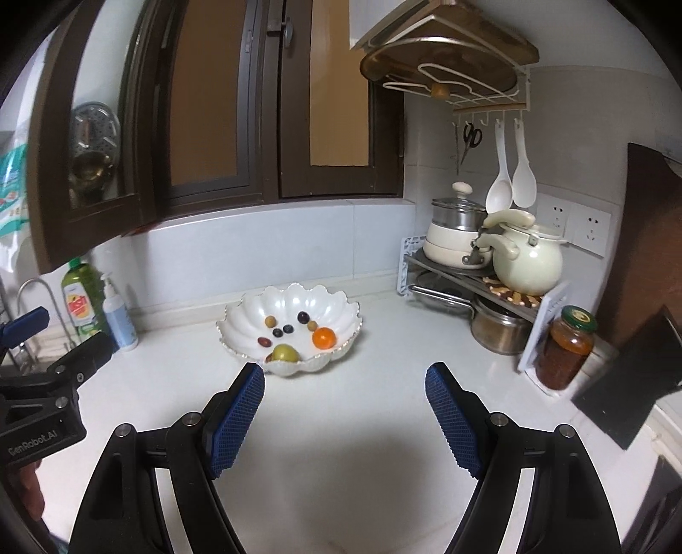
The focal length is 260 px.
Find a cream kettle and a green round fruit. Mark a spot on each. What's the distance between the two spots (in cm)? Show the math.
Cream kettle: at (528, 260), depth ≈ 39.0 cm
Green round fruit: at (284, 353), depth ≈ 40.8 cm
Offset across the image ≈ 45.7 cm
Depth offset = 40.8 − 39.0 = 1.8 cm
Distance = √(offset across the image² + depth offset²) = √(45.7² + 1.8²) = 45.7 cm
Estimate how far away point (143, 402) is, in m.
0.338
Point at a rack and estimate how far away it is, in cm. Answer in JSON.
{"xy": [469, 280], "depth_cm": 50.5}
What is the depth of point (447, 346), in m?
0.515
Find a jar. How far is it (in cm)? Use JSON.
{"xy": [567, 345], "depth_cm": 32.1}
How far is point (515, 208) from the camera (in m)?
0.454
